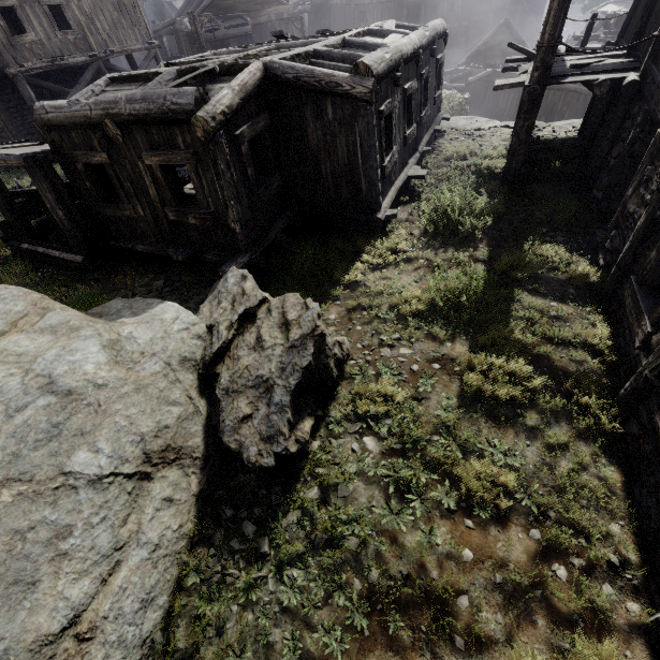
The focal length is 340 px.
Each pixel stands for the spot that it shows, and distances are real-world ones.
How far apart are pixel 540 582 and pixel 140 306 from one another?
21.6ft

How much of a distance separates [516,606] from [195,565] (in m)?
3.35

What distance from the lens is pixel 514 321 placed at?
6047mm

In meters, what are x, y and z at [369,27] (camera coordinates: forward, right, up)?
(11.48, 1.32, 10.06)

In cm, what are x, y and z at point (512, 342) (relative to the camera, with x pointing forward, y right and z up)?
(551, 293, -21)

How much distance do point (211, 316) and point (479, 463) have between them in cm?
442

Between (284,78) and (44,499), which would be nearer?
(44,499)

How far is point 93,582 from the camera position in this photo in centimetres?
325

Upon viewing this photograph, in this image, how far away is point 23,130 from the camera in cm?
1761

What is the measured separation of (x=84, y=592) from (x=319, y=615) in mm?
2217

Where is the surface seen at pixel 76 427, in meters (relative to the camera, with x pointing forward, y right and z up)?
(3.85, -2.84, -1.10)

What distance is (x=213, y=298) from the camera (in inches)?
242

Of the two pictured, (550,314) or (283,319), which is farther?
(550,314)

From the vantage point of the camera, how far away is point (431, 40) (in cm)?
1063

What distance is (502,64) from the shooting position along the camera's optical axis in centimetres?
2918

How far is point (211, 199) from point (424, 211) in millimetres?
5483

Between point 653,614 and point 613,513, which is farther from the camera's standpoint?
point 613,513

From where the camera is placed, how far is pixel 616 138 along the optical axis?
27.1ft

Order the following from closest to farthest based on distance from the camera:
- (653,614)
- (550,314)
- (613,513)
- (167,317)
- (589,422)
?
(653,614) < (613,513) < (589,422) < (167,317) < (550,314)

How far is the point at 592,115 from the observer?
11.3 meters

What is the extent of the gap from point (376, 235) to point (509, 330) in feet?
13.1

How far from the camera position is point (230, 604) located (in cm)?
353

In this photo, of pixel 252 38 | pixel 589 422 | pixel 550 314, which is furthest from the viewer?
pixel 252 38
